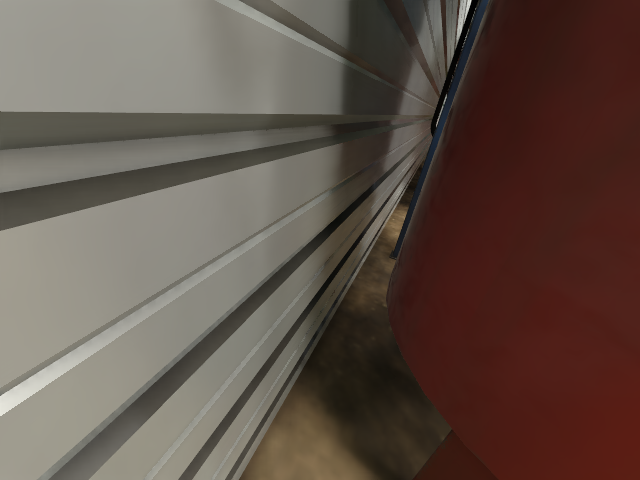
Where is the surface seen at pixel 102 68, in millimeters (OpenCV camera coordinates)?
(-67, -53, 80)

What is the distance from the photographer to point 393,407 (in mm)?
487

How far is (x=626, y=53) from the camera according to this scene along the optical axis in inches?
4.95

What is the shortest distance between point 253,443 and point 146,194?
16.23 inches

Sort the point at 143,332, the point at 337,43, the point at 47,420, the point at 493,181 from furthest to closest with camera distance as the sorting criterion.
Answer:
the point at 337,43, the point at 493,181, the point at 143,332, the point at 47,420

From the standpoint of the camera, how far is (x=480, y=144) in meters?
0.206

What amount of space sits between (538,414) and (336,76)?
0.302m

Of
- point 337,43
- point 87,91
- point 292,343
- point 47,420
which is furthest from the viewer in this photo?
point 292,343

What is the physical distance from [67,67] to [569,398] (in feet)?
0.935

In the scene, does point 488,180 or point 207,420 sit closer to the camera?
point 488,180

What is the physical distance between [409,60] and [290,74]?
0.445m

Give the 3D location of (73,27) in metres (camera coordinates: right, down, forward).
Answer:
(-0.068, -0.059, 0.072)

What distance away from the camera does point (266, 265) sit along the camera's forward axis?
0.227 m

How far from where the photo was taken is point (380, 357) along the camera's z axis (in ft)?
1.897

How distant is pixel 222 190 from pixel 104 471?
6.24 inches

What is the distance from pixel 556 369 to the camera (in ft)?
0.540

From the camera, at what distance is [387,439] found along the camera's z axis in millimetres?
439

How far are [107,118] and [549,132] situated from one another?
22.3 centimetres

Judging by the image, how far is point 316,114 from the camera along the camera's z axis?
22.0cm

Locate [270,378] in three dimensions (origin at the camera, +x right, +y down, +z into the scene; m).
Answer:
(-0.066, 0.185, 0.347)

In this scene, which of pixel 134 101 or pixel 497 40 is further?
pixel 497 40

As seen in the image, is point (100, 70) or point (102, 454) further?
point (102, 454)

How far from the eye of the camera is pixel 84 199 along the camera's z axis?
0.090m
